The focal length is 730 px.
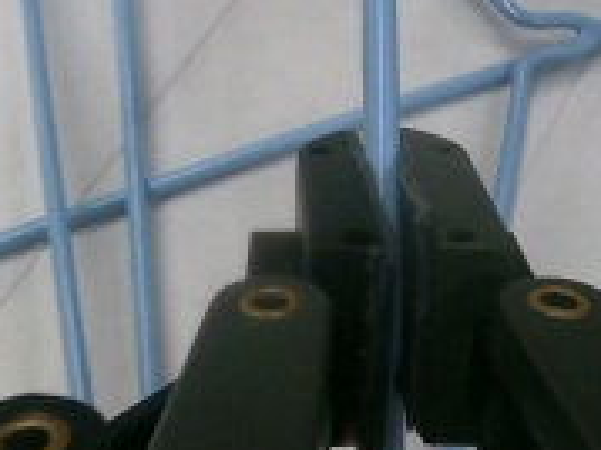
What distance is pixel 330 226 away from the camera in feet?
0.30

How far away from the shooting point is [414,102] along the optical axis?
0.18 metres

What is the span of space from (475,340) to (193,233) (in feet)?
0.32

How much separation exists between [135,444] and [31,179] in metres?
0.12

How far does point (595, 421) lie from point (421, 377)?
30 mm

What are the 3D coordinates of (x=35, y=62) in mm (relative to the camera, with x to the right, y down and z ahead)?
(-70, -43, 196)

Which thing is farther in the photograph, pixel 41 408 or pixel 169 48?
pixel 169 48

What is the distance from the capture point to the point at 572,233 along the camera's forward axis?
0.551 feet

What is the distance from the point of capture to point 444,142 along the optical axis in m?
0.12

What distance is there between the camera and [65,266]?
170 mm

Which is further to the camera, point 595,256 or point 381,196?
point 595,256

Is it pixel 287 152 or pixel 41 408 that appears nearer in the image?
pixel 41 408

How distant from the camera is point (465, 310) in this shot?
8.6 cm

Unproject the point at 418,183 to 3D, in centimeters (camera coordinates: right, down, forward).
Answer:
(1.6, -0.6, 10.1)

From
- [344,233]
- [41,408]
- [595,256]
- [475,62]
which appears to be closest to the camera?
[41,408]

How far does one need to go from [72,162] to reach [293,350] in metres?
0.13

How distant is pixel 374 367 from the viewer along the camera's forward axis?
3.54 inches

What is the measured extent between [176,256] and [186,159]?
26mm

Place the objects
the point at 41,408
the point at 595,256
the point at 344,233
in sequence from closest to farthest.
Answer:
the point at 41,408 → the point at 344,233 → the point at 595,256

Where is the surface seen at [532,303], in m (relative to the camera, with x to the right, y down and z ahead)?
(0.026, 0.009, 0.079)

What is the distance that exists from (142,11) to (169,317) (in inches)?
3.48

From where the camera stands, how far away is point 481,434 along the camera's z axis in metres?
0.09

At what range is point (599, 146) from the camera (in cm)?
17.7
